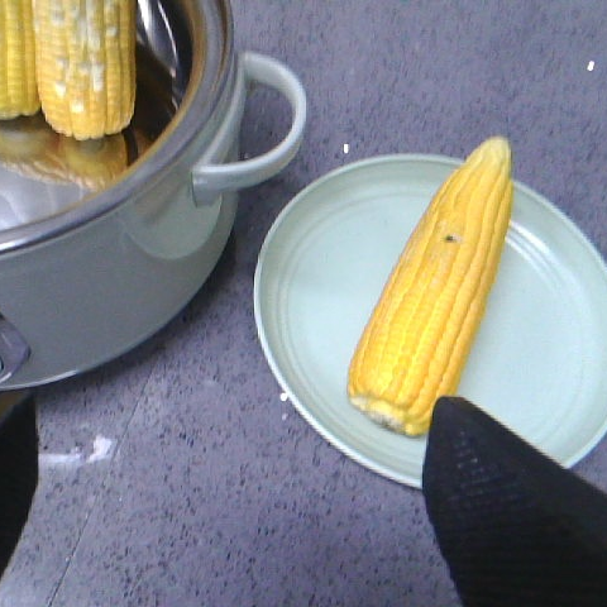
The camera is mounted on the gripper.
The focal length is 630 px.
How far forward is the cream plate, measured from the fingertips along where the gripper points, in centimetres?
19.5 centimeters.
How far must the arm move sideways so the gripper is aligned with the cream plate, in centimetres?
Right: 16.6 centimeters.
